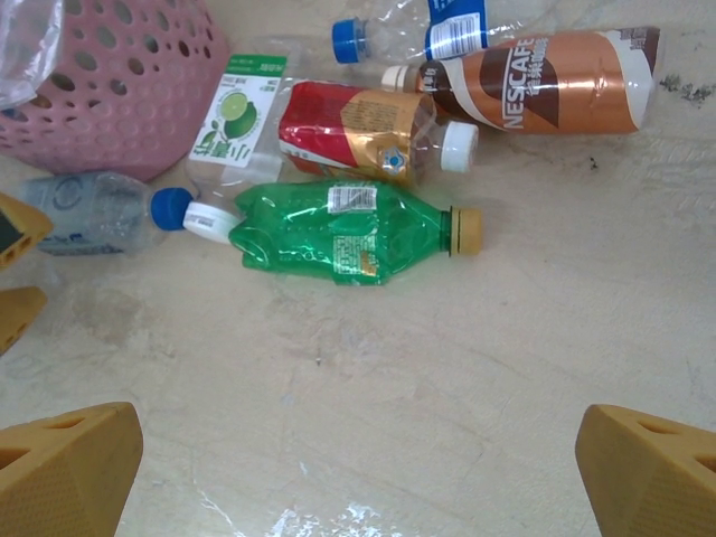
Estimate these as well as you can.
To crop the brown Nescafe bottle at (537, 81) out of the photo while keeping the crushed green bottle at (347, 232), which edge should you trim from: bottom or top?
=> top
Trimming a strip off just one side edge, which side, right or left, would you crop to cut out the lime-labelled bottle at (241, 118) but keep the red-labelled bottle at (358, 129)?
=> left
If a printer prints this photo starting from its bottom edge, which of the red-labelled bottle at (358, 129) or the crushed green bottle at (347, 232) gets printed first?
=> the crushed green bottle
